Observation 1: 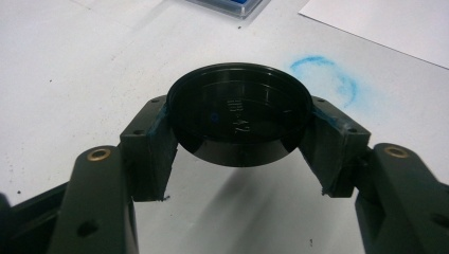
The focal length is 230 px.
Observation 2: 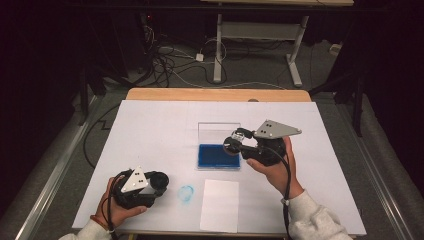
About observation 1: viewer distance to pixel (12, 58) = 21.7 cm
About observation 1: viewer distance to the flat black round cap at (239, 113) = 9.6 cm
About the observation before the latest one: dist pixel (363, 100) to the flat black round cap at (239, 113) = 9.8 cm
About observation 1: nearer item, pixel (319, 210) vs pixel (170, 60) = pixel (319, 210)
